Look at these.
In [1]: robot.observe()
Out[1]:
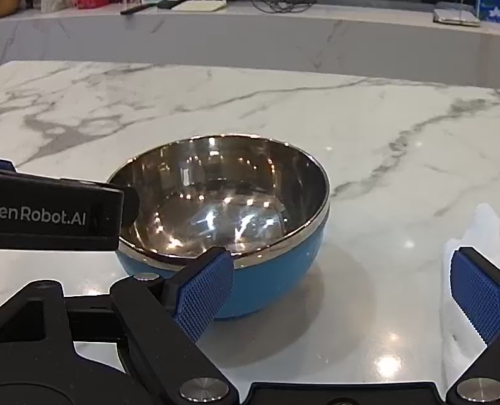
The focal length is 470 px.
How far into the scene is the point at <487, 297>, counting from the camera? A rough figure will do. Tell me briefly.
10 centimetres or so.
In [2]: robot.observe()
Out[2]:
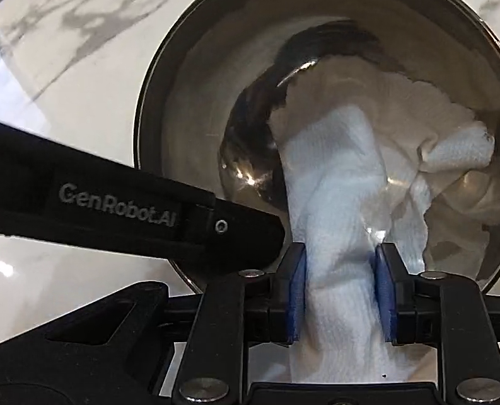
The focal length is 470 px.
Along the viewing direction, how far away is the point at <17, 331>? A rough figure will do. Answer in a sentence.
It's about 24 centimetres away.
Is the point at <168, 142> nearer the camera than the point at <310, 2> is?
Nope.
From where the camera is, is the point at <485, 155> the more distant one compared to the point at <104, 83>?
Nope.
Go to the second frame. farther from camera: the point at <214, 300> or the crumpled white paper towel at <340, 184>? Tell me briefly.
the crumpled white paper towel at <340, 184>
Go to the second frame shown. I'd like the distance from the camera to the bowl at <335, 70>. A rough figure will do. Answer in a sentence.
The camera is 14 centimetres from the bowl at <335, 70>.
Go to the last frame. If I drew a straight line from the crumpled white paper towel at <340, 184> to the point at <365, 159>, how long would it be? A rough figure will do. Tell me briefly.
Roughly 1 centimetre.
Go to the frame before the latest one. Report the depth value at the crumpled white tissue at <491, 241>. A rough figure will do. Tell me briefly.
Roughly 24 centimetres.
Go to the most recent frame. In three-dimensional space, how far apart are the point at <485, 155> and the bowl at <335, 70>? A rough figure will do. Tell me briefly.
Best guess: 5 centimetres.
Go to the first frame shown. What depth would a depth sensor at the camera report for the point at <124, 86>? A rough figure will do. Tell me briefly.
Looks like 63 centimetres.
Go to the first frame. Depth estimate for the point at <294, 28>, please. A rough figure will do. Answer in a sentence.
I'd say 148 centimetres.
